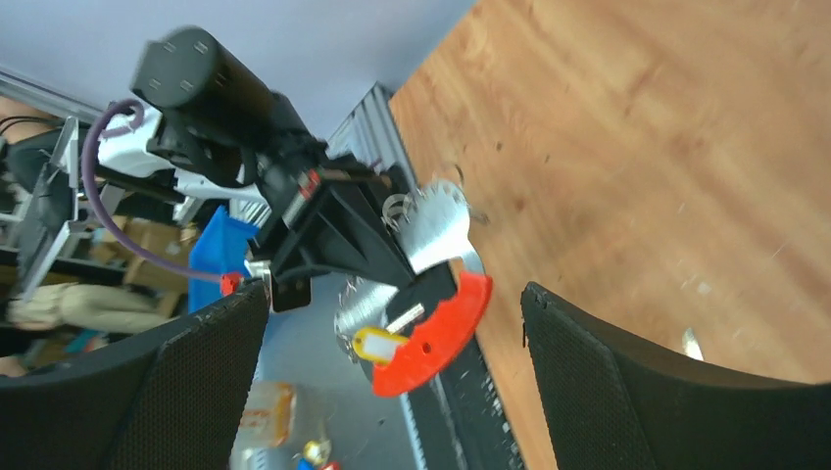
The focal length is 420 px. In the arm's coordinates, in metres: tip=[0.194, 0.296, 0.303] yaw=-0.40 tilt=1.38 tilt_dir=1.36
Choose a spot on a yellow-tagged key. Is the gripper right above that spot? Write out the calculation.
Yellow-tagged key: pixel (376, 343)
Spot straight below the gripper: (649, 367)
Error right in the image ~ -0.101 m
Error up in the image ~ 0.004 m
Image right, in the arm's axes = (cos(yaw), sin(yaw)) = (cos(-0.40), sin(-0.40)) = (0.921, -0.389)
Image up, in the arm's axes = (-sin(yaw), cos(yaw)) = (0.389, 0.921)
Move = error right * image right + error up * image up = -0.101 * (0.921, -0.389) + 0.004 * (0.389, 0.921) = (-0.091, 0.043) m
Target = tip + move = (0.194, 0.296) + (-0.091, 0.043) = (0.103, 0.339) m
Length of the move = sqrt((-0.091)**2 + 0.043**2) = 0.101 m
Lined up (within 0.02 m)? 0.101 >= 0.02, so no
